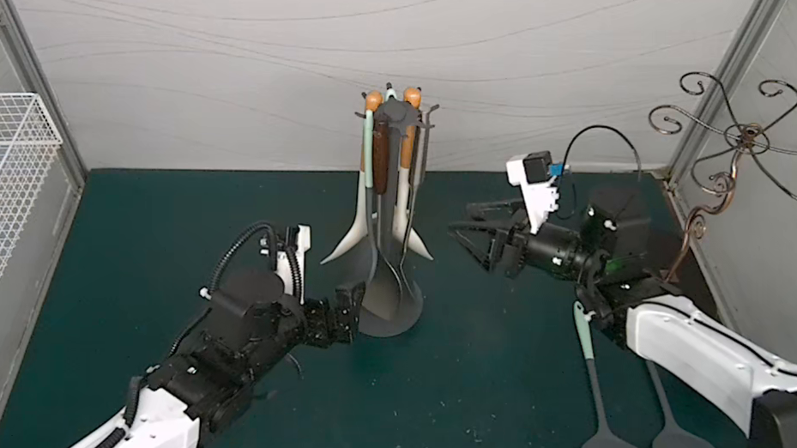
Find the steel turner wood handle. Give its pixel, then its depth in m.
(388, 116), 0.737 m
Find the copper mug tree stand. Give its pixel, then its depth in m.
(727, 158), 0.862 m
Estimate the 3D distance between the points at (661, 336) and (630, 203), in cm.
13.5
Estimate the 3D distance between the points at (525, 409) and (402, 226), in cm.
32.7
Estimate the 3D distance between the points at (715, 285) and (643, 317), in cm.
61.7
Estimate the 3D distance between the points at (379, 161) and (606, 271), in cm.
28.6
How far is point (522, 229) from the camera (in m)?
0.74
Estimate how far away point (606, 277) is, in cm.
69.3
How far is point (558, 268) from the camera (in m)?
0.75
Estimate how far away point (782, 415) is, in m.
0.46
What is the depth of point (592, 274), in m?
0.69
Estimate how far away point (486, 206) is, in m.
0.83
